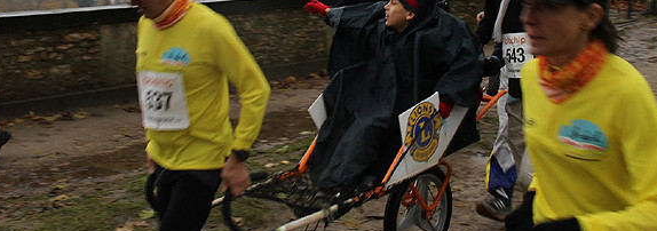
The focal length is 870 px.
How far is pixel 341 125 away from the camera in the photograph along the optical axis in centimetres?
513

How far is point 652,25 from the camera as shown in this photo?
15.0 metres

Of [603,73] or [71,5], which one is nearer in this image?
[603,73]

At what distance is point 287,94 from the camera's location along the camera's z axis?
397 inches

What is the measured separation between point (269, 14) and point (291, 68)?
755 millimetres

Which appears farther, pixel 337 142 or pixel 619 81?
pixel 337 142

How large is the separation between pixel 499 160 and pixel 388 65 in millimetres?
1044

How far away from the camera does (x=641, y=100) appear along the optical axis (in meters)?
2.18

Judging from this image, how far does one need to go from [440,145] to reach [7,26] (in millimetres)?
5552

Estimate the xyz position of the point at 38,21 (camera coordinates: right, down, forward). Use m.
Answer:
(-2.91, -0.95, 8.88)

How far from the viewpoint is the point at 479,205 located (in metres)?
5.51

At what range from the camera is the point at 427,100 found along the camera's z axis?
4.64 metres

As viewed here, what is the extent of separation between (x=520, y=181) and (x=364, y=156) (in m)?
0.94

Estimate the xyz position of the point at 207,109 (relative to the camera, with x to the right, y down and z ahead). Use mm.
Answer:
(-518, -28, 3772)

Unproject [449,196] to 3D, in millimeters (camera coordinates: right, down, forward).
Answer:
(731, 489, 5226)

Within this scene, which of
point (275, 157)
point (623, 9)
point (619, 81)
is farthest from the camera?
point (623, 9)

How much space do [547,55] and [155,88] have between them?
78.0 inches

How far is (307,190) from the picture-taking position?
194 inches

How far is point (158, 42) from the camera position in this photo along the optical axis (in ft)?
12.3

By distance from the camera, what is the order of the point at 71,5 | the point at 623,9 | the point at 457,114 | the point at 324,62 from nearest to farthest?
the point at 457,114, the point at 71,5, the point at 324,62, the point at 623,9

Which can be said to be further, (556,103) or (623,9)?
(623,9)

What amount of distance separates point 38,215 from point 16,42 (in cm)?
345

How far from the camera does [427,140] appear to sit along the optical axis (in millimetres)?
4683
